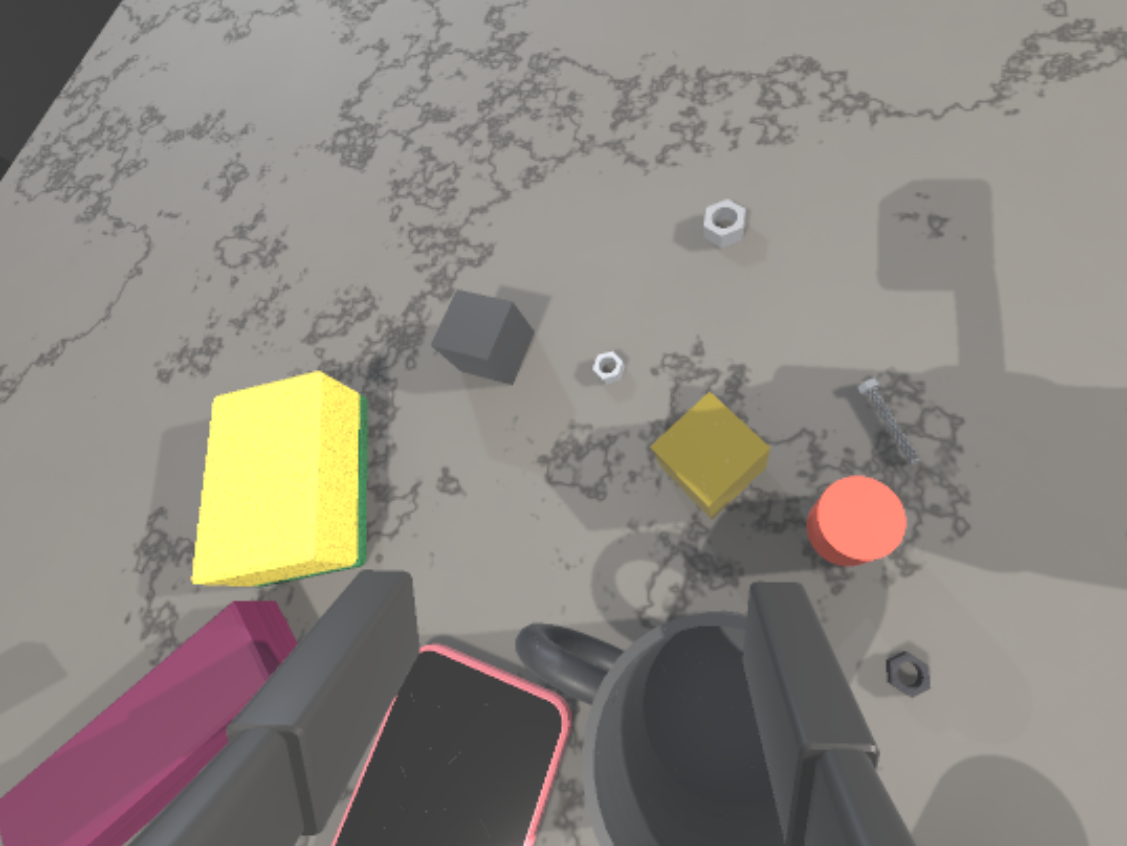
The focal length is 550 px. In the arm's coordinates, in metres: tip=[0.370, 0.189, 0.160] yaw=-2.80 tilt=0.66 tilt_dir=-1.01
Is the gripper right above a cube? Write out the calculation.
Cube: pixel (711, 455)
Where the gripper would land, going straight down: (664, 611)
Gap right in the picture: about 0.021 m
Gap up in the picture: about 0.057 m
Picture right, in the arm's axes = (cos(yaw), sin(yaw)) = (cos(-2.80), sin(-2.80)) = (-0.942, -0.335)
Picture up, in the arm's axes = (-sin(yaw), cos(yaw)) = (0.335, -0.942)
Move = gap right * picture right + gap up * picture up = 0.021 * (-0.942, -0.335) + 0.057 * (0.335, -0.942) = (-0.001, -0.061) m
Target = tip + move = (0.370, 0.189) + (-0.001, -0.061) = (0.369, 0.128) m
Distance to move = sqrt((-0.001)^2 + (-0.061)^2) = 0.061 m
Lined up (within 0.02 m)? 0.061 >= 0.02, so no
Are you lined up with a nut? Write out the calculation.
Nut: pixel (920, 669)
Where the gripper would land, going straight down: (664, 611)
Gap right in the picture: about 0.093 m
Gap up in the picture: about -0.016 m
Picture right, in the arm's axes = (cos(yaw), sin(yaw)) = (cos(-2.80), sin(-2.80)) = (-0.942, -0.335)
Picture up, in the arm's axes = (-sin(yaw), cos(yaw)) = (0.335, -0.942)
Move = gap right * picture right + gap up * picture up = 0.093 * (-0.942, -0.335) + (-0.016) * (0.335, -0.942) = (-0.093, -0.016) m
Target = tip + move = (0.370, 0.189) + (-0.093, -0.016) = (0.277, 0.173) m
Distance to move = sqrt((-0.093)^2 + (-0.016)^2) = 0.094 m
Lined up (within 0.02 m)? 0.094 >= 0.02, so no
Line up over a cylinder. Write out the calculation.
Cylinder: pixel (855, 522)
Where the gripper would land, going straight down: (664, 611)
Gap right in the picture: about 0.071 m
Gap up in the picture: about 0.032 m
Picture right, in the arm's axes = (cos(yaw), sin(yaw)) = (cos(-2.80), sin(-2.80)) = (-0.942, -0.335)
Picture up, in the arm's axes = (-sin(yaw), cos(yaw)) = (0.335, -0.942)
Move = gap right * picture right + gap up * picture up = 0.071 * (-0.942, -0.335) + 0.032 * (0.335, -0.942) = (-0.056, -0.054) m
Target = tip + move = (0.370, 0.189) + (-0.056, -0.054) = (0.314, 0.135) m
Distance to move = sqrt((-0.056)^2 + (-0.054)^2) = 0.078 m
Lined up to begin with (within 0.02 m)? 0.078 >= 0.02, so no
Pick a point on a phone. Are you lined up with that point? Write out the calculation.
Phone: pixel (449, 792)
Where the gripper would land, going straight down: (664, 611)
Gap right in the picture: about -0.081 m
Gap up in the picture: about -0.067 m
Picture right, in the arm's axes = (cos(yaw), sin(yaw)) = (cos(-2.80), sin(-2.80)) = (-0.942, -0.335)
Picture up, in the arm's axes = (-sin(yaw), cos(yaw)) = (0.335, -0.942)
Move = gap right * picture right + gap up * picture up = -0.081 * (-0.942, -0.335) + (-0.067) * (0.335, -0.942) = (0.054, 0.090) m
Target = tip + move = (0.370, 0.189) + (0.054, 0.090) = (0.424, 0.279) m
Distance to move = sqrt(0.054^2 + 0.090^2) = 0.105 m
Lined up (within 0.02 m)? 0.105 >= 0.02, so no
